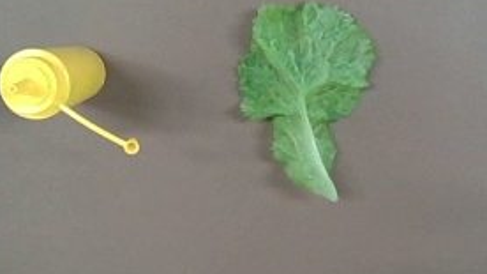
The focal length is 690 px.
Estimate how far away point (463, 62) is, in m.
0.61
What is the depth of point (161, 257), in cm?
62.7
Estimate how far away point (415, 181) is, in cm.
62.8
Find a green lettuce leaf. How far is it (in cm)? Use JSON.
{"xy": [307, 62], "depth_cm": 58.6}
